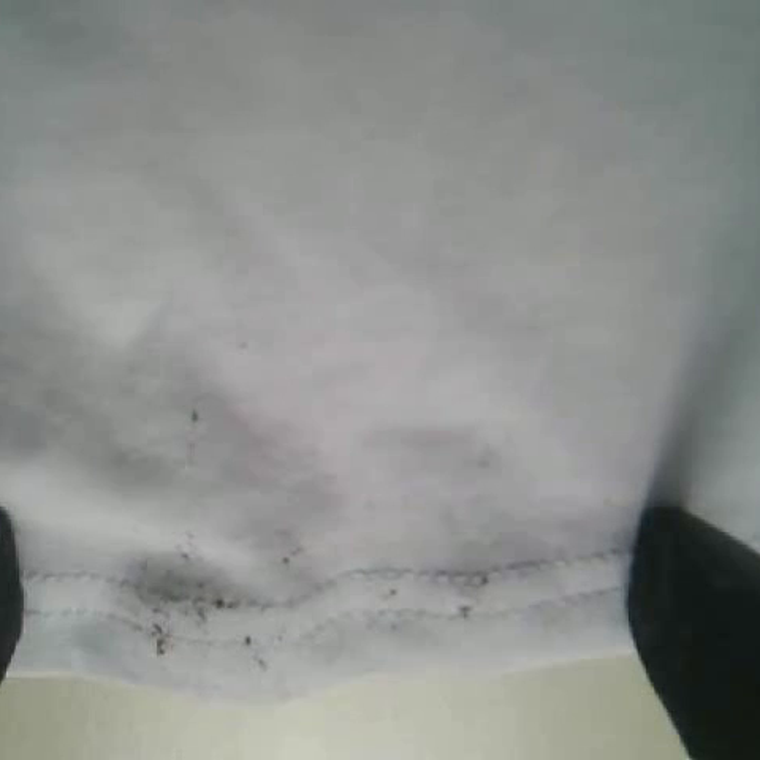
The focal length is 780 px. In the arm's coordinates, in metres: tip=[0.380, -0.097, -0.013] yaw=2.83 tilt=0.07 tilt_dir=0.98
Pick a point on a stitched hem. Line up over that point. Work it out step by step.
Stitched hem: at (326, 610)
Going straight down, the gripper lands at: (332, 559)
Error right in the image ≈ 0.000 m
Error up in the image ≈ -0.009 m
Image right, in the arm's axes = (cos(yaw), sin(yaw)) = (cos(2.83), sin(2.83)) = (-0.952, 0.307)
Image up, in the arm's axes = (-sin(yaw), cos(yaw)) = (-0.307, -0.952)
Move = error right × image right + error up × image up = 0.000 × (-0.952, 0.307) + (-0.009) × (-0.307, -0.952) = (0.003, 0.009) m
Target = tip + move = (0.380, -0.097) + (0.003, 0.009) = (0.383, -0.088) m
Distance to move = √(0.003² + 0.009²) = 0.009 m
Lined up before moving (within 0.02 m)? 0.009 < 0.02, so yes
